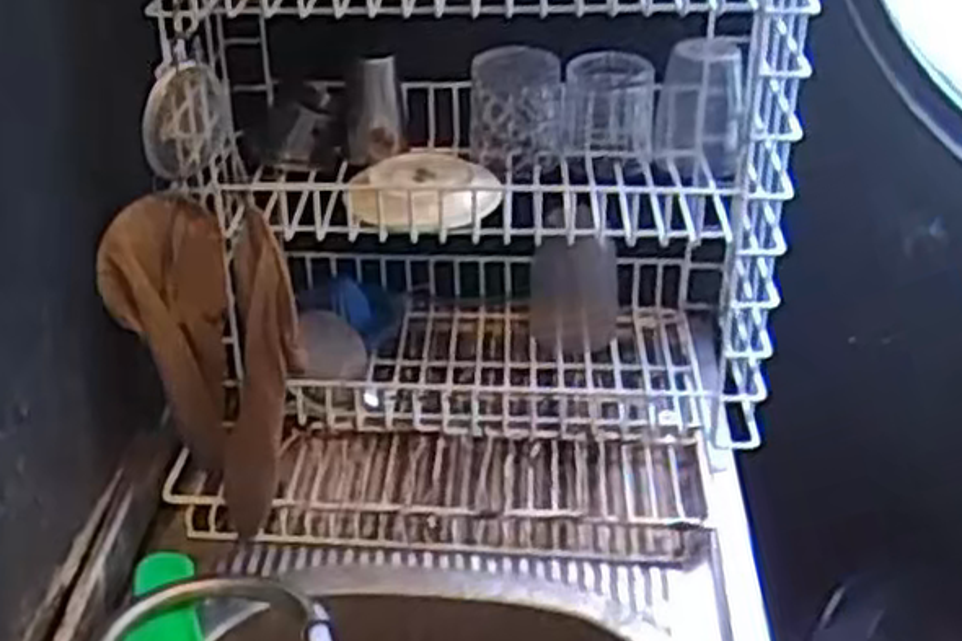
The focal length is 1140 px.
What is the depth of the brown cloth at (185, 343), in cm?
91.9
